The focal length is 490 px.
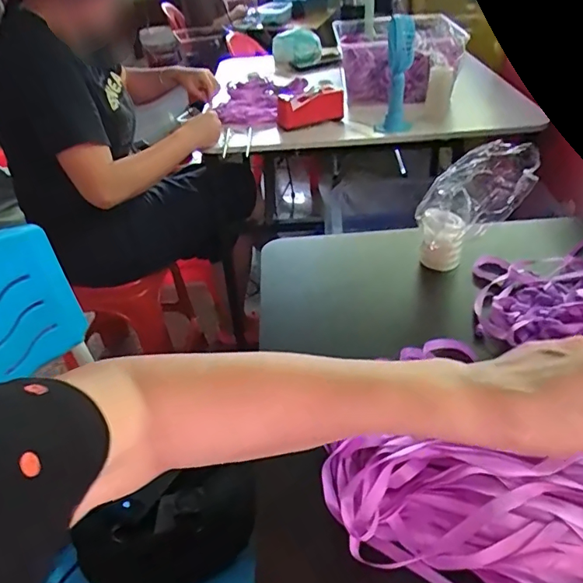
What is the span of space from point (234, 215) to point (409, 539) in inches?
44.79

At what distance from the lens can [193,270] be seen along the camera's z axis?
184.4 centimetres

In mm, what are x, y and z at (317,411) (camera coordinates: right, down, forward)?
(16, 75, 307)

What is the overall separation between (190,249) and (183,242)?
2.7 cm

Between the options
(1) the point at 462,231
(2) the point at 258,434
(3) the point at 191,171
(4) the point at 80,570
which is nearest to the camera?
(2) the point at 258,434

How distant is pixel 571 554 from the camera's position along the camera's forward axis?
0.31m

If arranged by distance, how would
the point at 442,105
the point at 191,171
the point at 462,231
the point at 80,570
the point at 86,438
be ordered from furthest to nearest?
1. the point at 191,171
2. the point at 442,105
3. the point at 80,570
4. the point at 462,231
5. the point at 86,438

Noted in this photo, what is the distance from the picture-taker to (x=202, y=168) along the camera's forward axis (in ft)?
4.41

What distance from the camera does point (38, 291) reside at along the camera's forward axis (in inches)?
30.38

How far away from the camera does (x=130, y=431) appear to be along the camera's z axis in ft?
0.95

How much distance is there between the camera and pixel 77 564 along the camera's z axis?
0.67m

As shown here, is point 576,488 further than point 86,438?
Yes

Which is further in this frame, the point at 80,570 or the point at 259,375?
the point at 80,570

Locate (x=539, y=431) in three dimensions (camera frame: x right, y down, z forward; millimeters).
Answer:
(139, 79, 277)

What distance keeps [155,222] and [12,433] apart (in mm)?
1224

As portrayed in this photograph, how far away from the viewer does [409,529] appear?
0.35 meters

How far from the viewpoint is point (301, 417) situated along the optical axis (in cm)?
30.8

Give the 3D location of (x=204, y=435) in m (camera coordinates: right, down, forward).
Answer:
(-0.054, 0.089, 0.304)

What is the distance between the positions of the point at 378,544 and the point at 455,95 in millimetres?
1429

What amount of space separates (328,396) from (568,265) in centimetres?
44.7

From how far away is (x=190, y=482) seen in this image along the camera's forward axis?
2.406 ft

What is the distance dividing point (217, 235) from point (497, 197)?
98.9 centimetres

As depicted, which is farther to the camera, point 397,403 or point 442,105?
point 442,105
